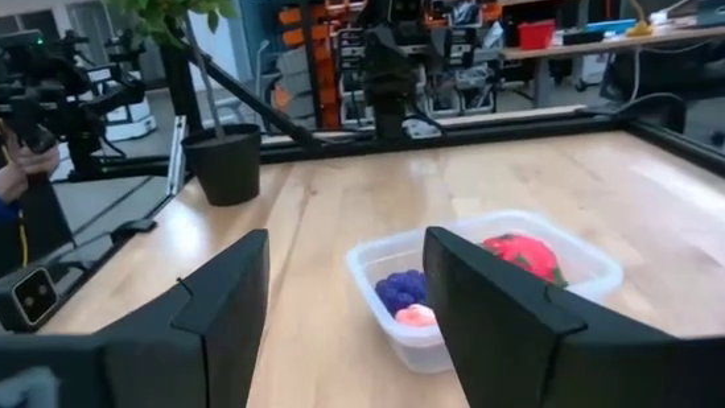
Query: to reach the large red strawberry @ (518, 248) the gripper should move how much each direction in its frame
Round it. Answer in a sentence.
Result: I can touch the large red strawberry @ (518, 248) with my fingertips by moving 15 centimeters right, 11 centimeters down and 19 centimeters forward.
